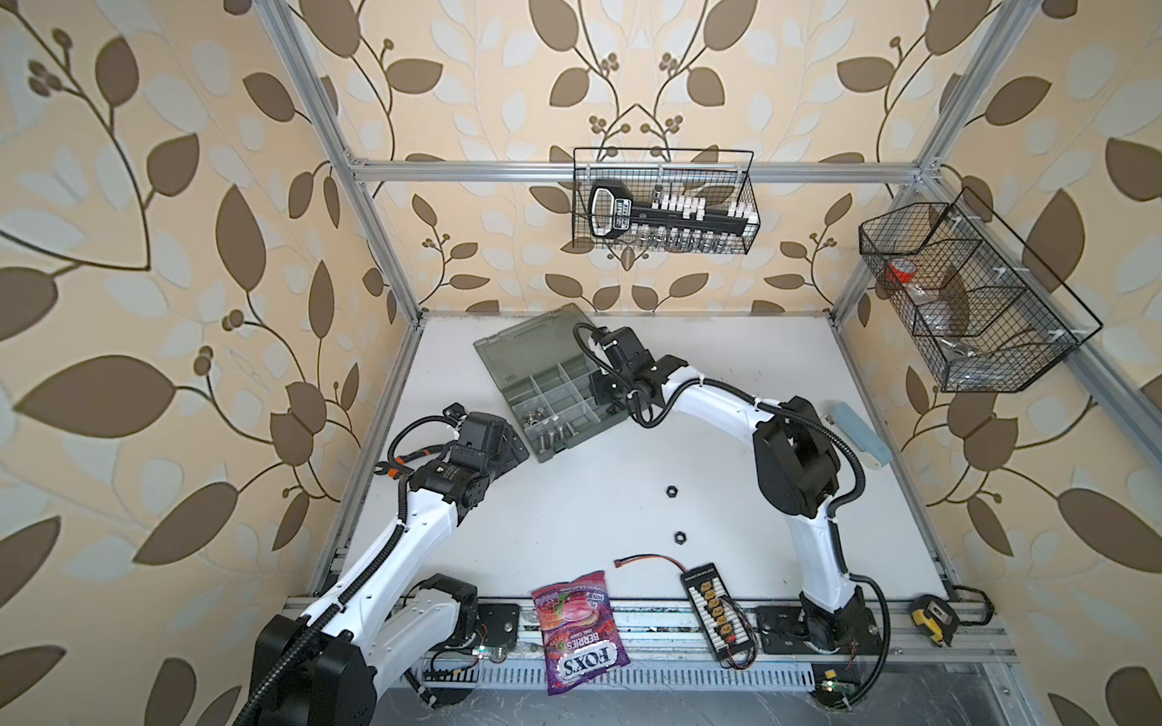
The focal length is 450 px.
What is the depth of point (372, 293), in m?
1.068
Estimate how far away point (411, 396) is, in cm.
107.6
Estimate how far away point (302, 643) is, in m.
0.393
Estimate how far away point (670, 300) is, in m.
1.237
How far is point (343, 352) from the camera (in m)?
0.952
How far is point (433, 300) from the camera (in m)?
1.239
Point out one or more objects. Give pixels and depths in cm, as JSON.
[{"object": "purple Fox's candy bag", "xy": [583, 640], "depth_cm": 71.9}, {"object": "socket set with ratchet", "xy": [659, 222], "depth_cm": 86.1}, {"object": "yellow tape measure", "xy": [925, 611], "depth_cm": 74.5}, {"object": "black parallel charging board", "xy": [722, 627], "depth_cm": 73.6}, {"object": "red black wire lead", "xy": [617, 562], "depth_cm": 82.3}]
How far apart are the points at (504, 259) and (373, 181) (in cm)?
32.6
